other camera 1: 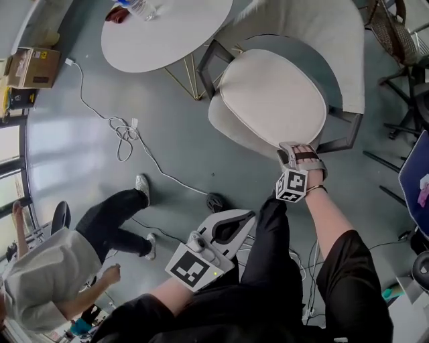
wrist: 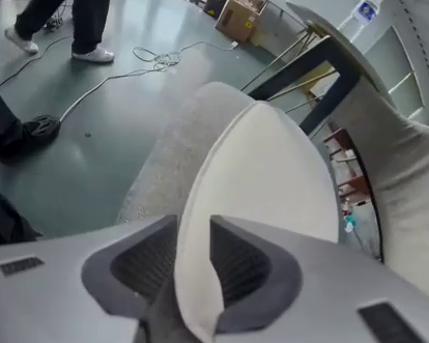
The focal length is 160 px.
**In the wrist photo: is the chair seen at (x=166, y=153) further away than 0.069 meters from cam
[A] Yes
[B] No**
[A]

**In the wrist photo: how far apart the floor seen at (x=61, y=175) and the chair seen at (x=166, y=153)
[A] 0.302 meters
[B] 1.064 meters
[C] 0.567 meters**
[C]

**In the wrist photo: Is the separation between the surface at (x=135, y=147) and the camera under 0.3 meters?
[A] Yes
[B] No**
[B]

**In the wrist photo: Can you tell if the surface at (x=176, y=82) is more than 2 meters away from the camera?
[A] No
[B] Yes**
[A]

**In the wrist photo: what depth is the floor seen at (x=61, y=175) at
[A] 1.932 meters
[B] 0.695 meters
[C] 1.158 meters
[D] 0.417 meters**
[D]

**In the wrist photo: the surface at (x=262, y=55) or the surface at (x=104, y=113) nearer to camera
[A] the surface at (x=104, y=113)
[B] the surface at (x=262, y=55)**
[A]

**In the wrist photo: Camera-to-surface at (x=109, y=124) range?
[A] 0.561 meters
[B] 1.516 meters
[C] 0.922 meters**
[A]

